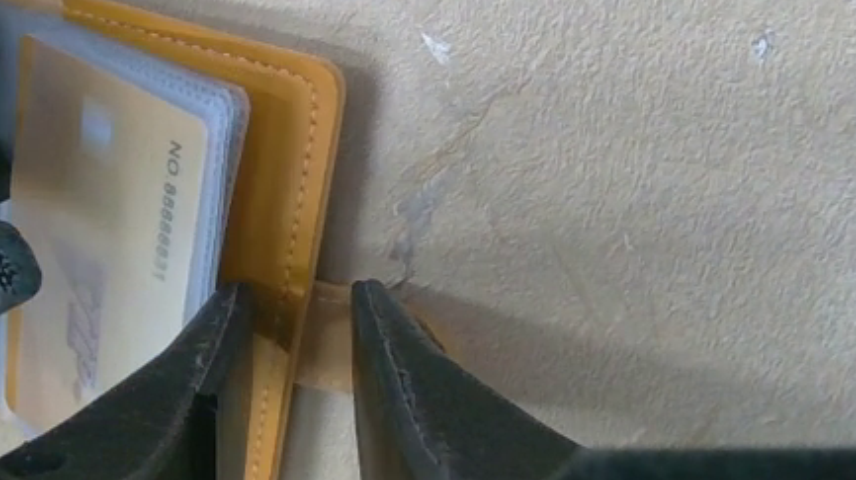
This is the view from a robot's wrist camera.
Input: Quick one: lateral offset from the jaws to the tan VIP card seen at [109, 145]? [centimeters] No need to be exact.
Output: Left: 3 cm
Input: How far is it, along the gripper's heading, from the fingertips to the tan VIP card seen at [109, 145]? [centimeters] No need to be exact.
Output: Around 2 cm
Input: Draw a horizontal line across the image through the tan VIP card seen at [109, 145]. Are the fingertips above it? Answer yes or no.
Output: No
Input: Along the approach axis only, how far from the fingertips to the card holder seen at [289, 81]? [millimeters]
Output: Around 24 mm
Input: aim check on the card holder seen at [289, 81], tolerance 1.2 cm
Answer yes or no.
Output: No
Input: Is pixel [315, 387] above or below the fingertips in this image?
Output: Below
